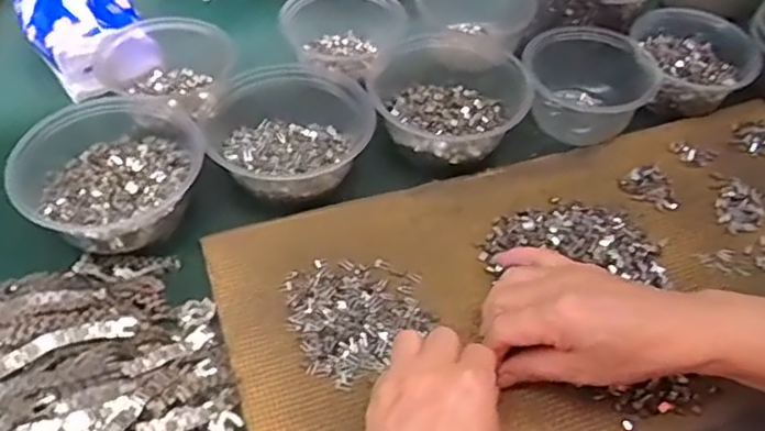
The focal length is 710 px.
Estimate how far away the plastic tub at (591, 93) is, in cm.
62.8
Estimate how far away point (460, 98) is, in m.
0.60
